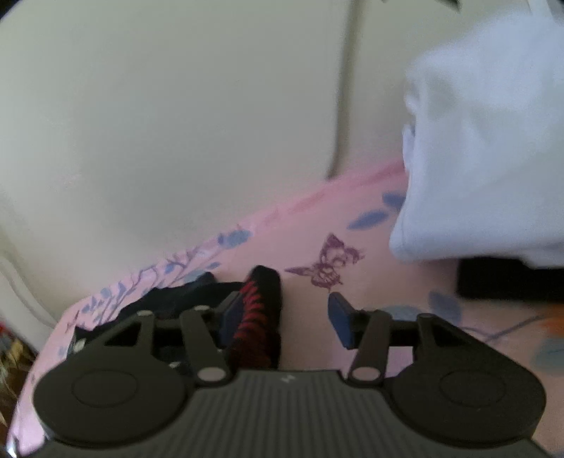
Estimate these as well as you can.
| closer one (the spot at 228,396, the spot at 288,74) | The spot at 228,396 |
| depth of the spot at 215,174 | 12.0 inches |
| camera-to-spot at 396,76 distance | 8.9 inches |
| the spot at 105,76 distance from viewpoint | 8.4 inches |
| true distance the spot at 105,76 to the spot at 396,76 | 13.3 inches |
